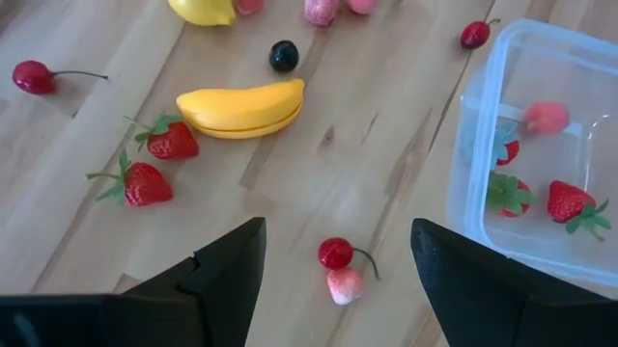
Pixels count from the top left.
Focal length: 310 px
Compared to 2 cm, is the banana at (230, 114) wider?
yes

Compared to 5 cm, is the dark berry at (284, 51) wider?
no

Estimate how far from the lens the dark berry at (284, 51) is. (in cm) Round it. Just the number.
24

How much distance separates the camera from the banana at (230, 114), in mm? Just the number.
221

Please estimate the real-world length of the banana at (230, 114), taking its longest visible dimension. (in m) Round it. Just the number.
0.09

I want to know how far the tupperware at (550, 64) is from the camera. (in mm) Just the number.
289

